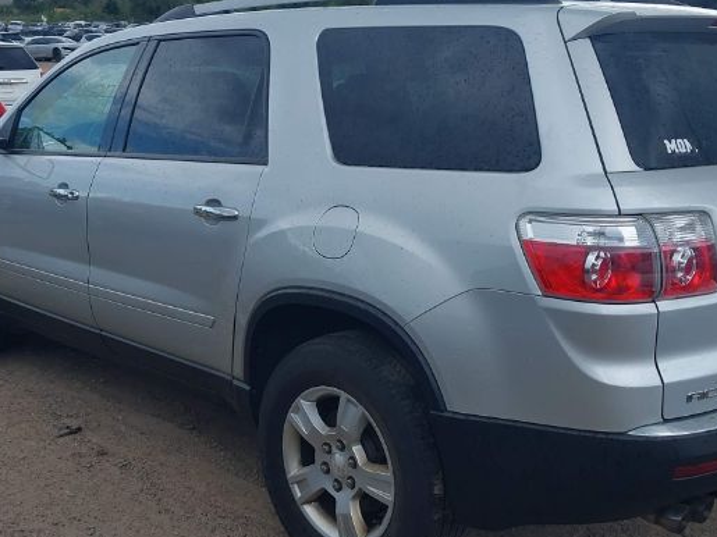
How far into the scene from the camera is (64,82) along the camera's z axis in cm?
472

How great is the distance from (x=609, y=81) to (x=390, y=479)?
53.7 inches

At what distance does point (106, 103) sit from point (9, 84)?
11996mm

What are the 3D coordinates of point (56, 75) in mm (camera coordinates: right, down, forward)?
(-1452, -928, 4751)

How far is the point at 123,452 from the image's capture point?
443 cm

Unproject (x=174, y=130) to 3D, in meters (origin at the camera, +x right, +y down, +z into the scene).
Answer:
(-0.74, -0.56, 3.97)

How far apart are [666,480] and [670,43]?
52.4 inches

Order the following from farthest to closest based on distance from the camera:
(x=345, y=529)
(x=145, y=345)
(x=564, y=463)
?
(x=145, y=345), (x=345, y=529), (x=564, y=463)

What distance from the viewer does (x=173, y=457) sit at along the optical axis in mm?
4390

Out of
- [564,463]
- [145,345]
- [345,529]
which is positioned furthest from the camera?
[145,345]

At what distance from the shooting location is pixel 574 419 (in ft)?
8.76

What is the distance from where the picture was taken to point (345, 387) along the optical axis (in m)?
3.09

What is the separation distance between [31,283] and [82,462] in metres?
0.97

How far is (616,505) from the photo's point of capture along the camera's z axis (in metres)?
2.74

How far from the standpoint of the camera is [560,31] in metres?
2.87

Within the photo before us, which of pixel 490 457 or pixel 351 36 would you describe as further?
pixel 351 36

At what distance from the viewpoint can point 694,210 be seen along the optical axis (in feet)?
8.88

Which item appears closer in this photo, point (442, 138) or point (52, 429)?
point (442, 138)

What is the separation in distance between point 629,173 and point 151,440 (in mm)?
2741

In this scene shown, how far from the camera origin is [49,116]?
4751 mm

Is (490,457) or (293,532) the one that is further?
(293,532)

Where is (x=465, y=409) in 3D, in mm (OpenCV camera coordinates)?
(308, 405, 2826)

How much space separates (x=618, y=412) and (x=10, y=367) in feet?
12.9
